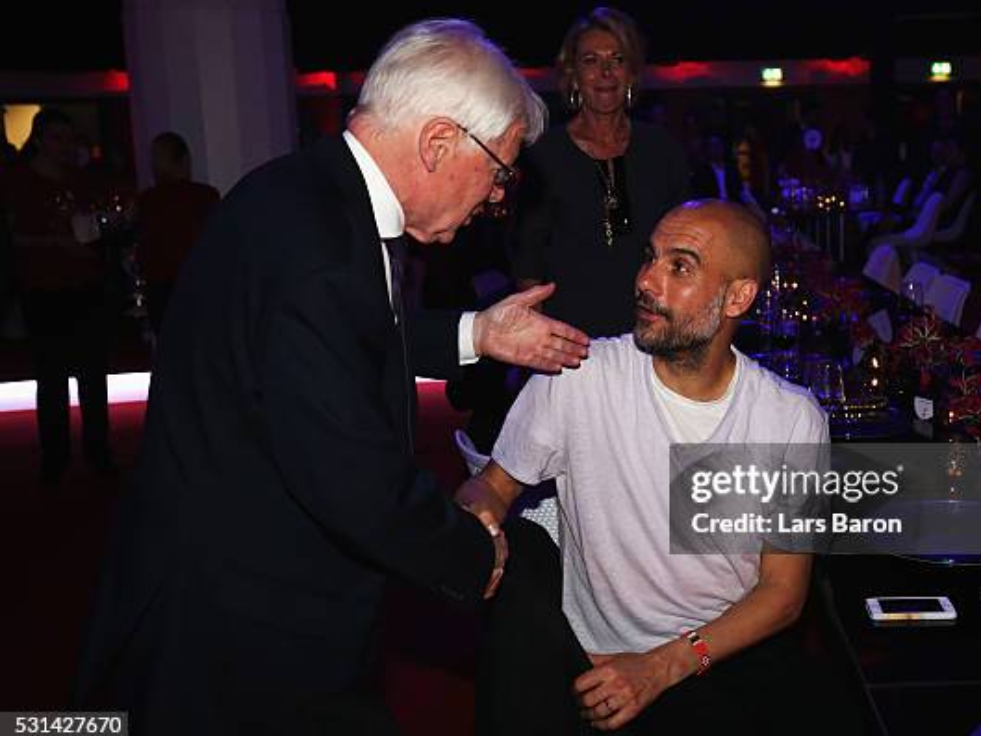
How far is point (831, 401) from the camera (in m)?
3.566
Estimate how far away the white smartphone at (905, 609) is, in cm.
207.2
